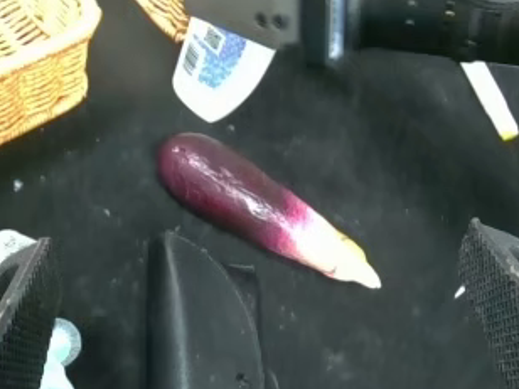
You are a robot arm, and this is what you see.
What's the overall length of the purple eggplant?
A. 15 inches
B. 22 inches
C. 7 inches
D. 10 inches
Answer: C.
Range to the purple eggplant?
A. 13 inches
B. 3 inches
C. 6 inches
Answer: A.
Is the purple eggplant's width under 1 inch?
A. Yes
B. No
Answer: B.
